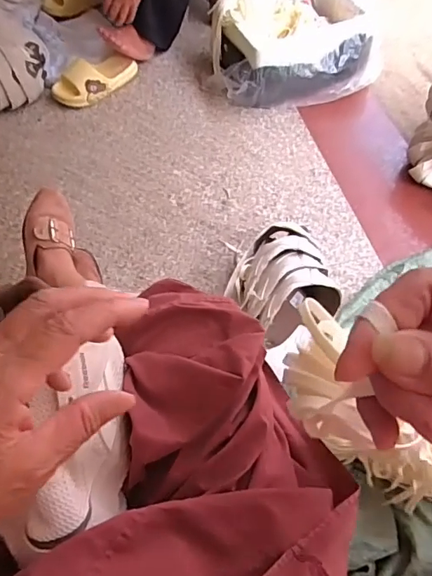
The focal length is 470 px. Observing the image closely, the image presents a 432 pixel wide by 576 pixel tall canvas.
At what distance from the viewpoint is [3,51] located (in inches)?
46.38

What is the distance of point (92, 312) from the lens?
0.235 m

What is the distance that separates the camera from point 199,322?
0.440m

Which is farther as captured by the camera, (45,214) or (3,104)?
(3,104)

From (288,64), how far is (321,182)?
12.25 inches

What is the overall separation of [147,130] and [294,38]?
17.32 inches

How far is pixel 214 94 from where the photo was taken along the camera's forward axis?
1.305 metres

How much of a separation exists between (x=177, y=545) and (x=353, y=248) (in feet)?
2.631

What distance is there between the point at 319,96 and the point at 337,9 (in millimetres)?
252

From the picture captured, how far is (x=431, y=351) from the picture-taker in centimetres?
17.0

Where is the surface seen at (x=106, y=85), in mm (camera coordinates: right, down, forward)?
(-293, -543, 1288)

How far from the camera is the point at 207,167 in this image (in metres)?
1.149

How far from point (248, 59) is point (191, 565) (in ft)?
3.738

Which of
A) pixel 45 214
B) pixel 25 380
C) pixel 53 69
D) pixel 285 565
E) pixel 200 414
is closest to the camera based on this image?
pixel 25 380

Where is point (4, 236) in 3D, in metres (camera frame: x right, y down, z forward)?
(-0.465, -0.114, 1.048)

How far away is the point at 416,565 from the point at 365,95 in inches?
44.68

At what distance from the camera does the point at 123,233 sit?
1044 mm

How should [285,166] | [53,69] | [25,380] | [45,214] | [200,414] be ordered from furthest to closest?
[53,69], [285,166], [45,214], [200,414], [25,380]

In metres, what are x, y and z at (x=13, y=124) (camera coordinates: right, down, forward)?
(-0.524, -0.423, 1.240)

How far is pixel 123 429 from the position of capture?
39.1 cm

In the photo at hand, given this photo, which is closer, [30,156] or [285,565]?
[285,565]

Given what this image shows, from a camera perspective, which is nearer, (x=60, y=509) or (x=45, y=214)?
(x=60, y=509)

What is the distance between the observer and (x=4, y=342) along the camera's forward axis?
231mm
